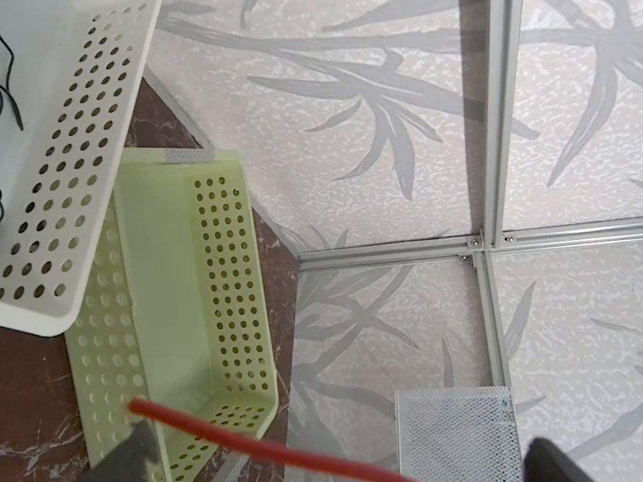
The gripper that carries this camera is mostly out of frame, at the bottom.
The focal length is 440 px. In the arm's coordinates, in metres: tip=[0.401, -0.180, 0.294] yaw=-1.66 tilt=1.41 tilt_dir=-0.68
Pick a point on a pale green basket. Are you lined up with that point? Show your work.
Pale green basket: at (169, 337)
Spot straight below the gripper: left of the picture
Gap right in the picture ≈ 0.310 m
Gap up in the picture ≈ 0.116 m
Picture right, in the arm's axes = (cos(yaw), sin(yaw)) = (cos(-1.66), sin(-1.66)) = (-0.089, -0.996)
Picture up, in the arm's axes = (-sin(yaw), cos(yaw)) = (0.996, -0.089)
Move = gap right * picture right + gap up * picture up = 0.310 * (-0.089, -0.996) + 0.116 * (0.996, -0.089) = (0.088, -0.319) m
Goal = tip + move = (0.401, -0.180) + (0.088, -0.319) = (0.489, -0.499) m
Length of the move = sqrt(0.088^2 + (-0.319)^2) = 0.331 m
Lined up (within 0.02 m)? 0.331 >= 0.02, so no
